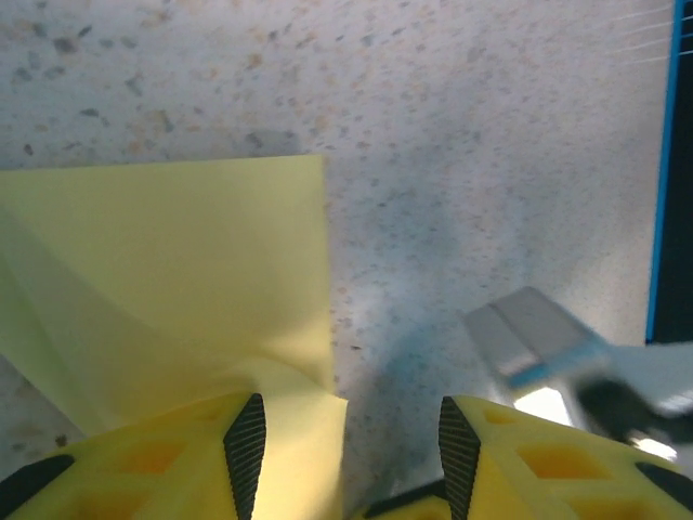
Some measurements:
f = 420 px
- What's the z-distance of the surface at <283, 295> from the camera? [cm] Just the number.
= 11.6
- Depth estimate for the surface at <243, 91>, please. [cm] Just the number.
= 10.2
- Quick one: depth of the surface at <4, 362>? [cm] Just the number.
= 7.5
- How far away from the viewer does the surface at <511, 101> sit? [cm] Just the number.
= 19.8
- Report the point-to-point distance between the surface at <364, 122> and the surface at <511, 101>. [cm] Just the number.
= 10.3
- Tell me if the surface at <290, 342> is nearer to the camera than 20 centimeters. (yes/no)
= yes
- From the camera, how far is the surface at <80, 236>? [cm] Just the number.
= 8.0
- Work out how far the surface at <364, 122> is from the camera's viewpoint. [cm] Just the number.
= 13.2
